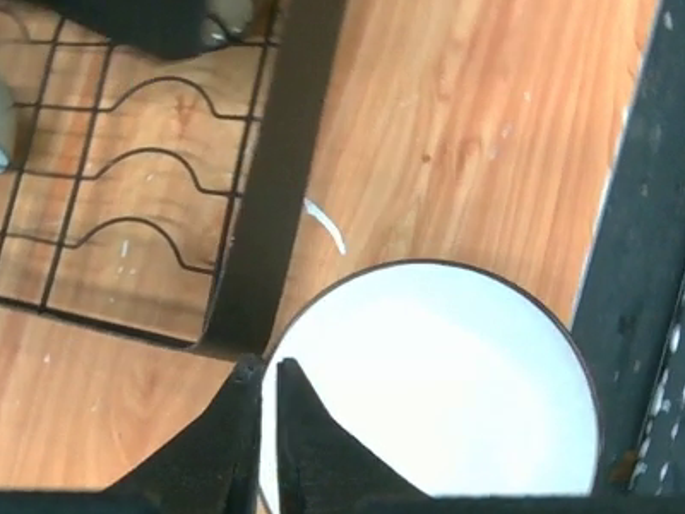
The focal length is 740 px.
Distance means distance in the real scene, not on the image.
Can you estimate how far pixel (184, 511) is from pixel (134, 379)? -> Between pixel (134, 379) and pixel (184, 511), the distance is 292 millimeters.
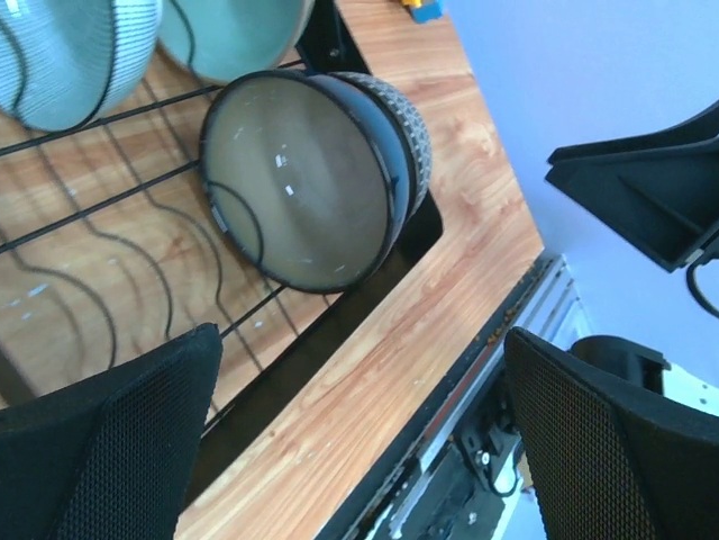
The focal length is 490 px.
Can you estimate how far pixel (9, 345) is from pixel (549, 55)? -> Between pixel (549, 55) and pixel (9, 345), the distance is 659 millimeters.
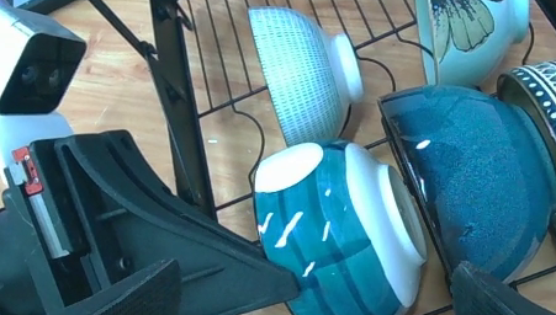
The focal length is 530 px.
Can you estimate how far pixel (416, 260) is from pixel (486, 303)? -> Between pixel (486, 303) and pixel (416, 260), the distance is 150 millimeters.
